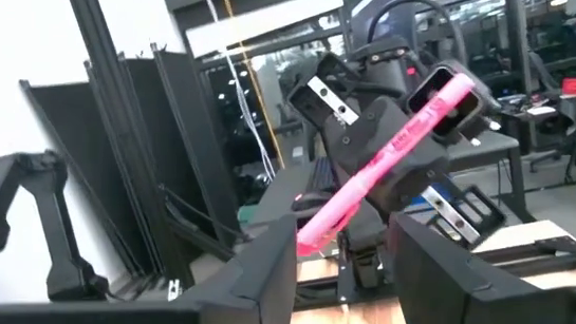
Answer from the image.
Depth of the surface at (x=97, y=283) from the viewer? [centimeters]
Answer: 74.0cm.
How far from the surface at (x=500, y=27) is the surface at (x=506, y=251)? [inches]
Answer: 152.9in.
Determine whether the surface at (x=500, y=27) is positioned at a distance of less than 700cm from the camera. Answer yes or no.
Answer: Yes.
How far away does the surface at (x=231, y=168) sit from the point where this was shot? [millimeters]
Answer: 3645mm.
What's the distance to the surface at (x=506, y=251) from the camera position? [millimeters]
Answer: 622mm.
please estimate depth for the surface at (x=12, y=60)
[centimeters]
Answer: 256.8cm.
